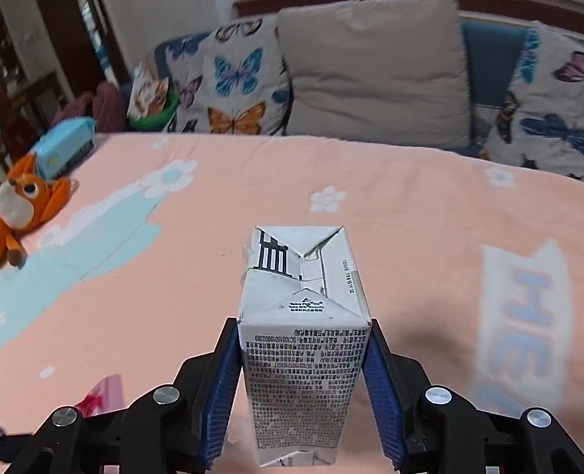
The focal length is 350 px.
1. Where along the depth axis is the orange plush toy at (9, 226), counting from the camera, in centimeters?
approximately 46.7 cm
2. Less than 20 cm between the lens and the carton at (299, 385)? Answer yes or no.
yes
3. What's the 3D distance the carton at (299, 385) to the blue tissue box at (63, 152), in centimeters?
approximately 71.6 cm
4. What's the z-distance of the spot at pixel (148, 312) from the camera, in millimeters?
approximately 333 mm
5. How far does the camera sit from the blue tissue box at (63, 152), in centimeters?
approximately 59.9 cm
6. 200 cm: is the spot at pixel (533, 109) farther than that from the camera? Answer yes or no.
no
